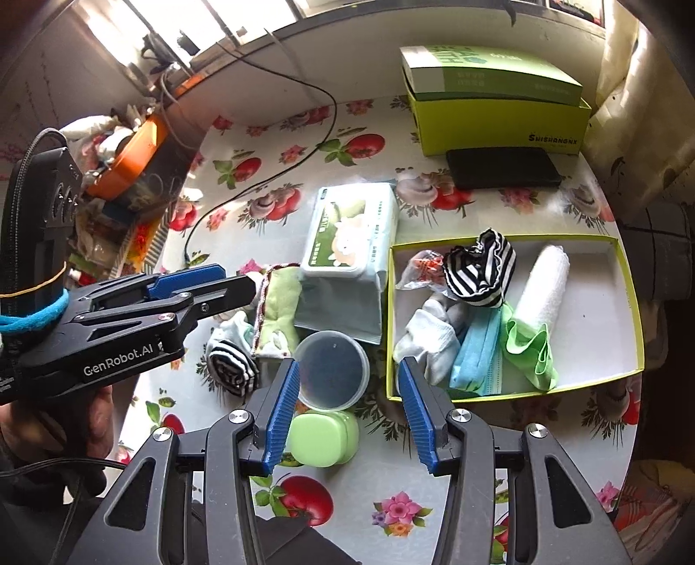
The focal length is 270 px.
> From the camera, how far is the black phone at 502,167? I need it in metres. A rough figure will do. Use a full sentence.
The distance from the camera to the black phone at 502,167 is 0.29 m.
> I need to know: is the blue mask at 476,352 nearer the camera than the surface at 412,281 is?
Yep.
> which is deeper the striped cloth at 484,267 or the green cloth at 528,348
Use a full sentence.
Ranking the striped cloth at 484,267 and the green cloth at 528,348 by depth, the farther comes out as the striped cloth.
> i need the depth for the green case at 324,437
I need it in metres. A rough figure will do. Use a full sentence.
The green case at 324,437 appears at a camera distance of 0.20 m.
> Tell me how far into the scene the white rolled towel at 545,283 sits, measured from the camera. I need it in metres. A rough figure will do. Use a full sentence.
In this image, the depth of the white rolled towel at 545,283 is roughly 0.20 m.
